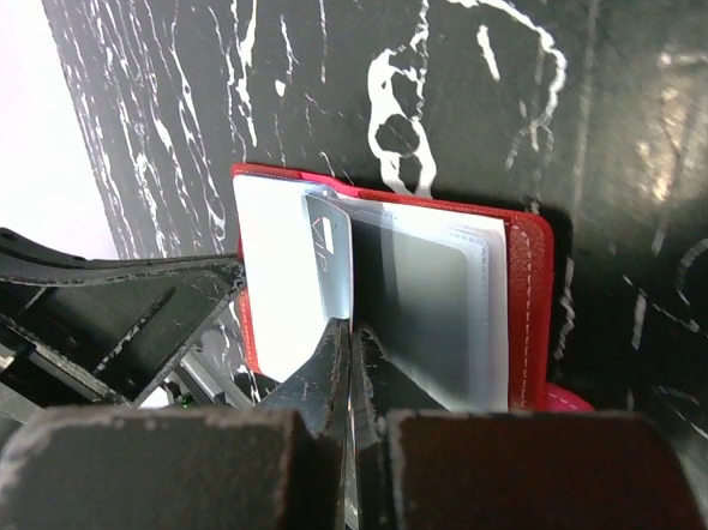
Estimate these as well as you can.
Estimate the real-world distance between the spot at pixel (x=419, y=301) and the spot at pixel (x=64, y=282).
A: 21.8cm
B: 15.2cm
-> B: 15.2cm
Can you tell how far the spot at pixel (x=64, y=282) is from the camera?
A: 9.6cm
B: 4.7cm
C: 19.5cm
-> C: 19.5cm
Depth comparison between the spot at pixel (x=580, y=181) and the spot at pixel (x=185, y=133): which is farther?
A: the spot at pixel (x=580, y=181)
B: the spot at pixel (x=185, y=133)
-> B: the spot at pixel (x=185, y=133)
How far into the scene is the spot at pixel (x=492, y=52), counting from the camera?
A: 9.8cm
B: 18.8cm
C: 5.1cm
D: 36.1cm
-> A: 9.8cm
please estimate depth for the spot at pixel (x=625, y=96)
A: 3.9cm
B: 16.2cm
C: 8.0cm
D: 1.9cm
-> C: 8.0cm
Let me know the depth of the spot at pixel (x=589, y=381).
A: 37.1cm
B: 19.5cm
C: 10.2cm
-> C: 10.2cm
Looking at this photo, what's the depth of the spot at pixel (x=419, y=301)?
A: 39.4cm
B: 13.4cm
C: 67.5cm
D: 23.0cm
-> B: 13.4cm
